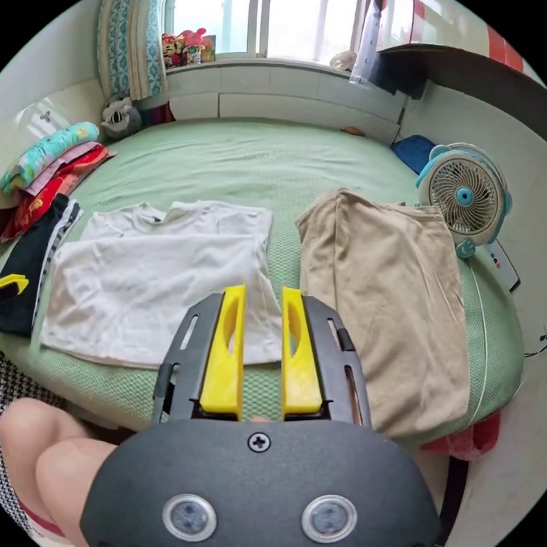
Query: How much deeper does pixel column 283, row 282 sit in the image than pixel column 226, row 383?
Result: Around 26.0 cm.
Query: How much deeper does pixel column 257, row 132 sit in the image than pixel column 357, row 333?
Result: Around 73.8 cm.
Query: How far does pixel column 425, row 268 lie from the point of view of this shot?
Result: Around 25.8 cm.
